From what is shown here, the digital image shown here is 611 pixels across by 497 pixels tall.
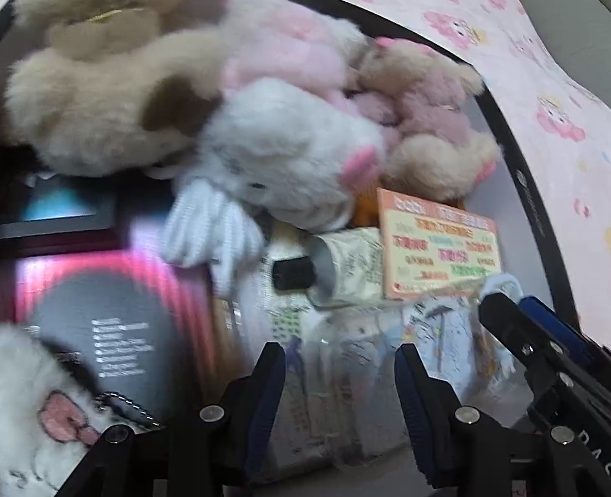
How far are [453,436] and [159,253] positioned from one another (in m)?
0.122

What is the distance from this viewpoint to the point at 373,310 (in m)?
0.148

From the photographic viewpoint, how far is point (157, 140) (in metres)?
0.097

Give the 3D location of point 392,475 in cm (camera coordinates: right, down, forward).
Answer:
(3.3, 9.1, 10.6)

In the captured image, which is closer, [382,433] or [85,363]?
[85,363]

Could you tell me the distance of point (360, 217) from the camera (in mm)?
170

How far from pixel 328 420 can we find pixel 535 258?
0.162 metres

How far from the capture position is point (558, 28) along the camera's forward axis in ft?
1.555

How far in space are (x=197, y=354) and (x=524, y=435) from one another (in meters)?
0.118

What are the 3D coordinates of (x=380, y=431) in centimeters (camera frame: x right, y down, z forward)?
(3.4, 8.6, 13.3)

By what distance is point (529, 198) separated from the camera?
17.7cm

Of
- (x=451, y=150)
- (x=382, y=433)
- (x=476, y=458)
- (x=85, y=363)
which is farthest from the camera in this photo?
(x=451, y=150)

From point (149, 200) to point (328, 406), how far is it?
0.392ft

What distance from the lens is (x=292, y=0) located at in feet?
0.457

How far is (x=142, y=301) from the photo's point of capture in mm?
119

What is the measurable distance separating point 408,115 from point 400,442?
172 millimetres

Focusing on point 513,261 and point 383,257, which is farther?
point 513,261

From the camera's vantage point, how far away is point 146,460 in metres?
0.062

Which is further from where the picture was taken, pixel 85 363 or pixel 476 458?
pixel 85 363

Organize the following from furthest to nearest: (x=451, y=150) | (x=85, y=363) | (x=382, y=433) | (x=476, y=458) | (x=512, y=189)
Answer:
(x=512, y=189) → (x=451, y=150) → (x=382, y=433) → (x=85, y=363) → (x=476, y=458)

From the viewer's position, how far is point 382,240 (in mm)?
154

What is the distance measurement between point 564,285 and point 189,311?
0.209 m

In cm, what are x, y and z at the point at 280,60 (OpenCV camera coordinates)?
(-1.0, -6.6, 10.3)
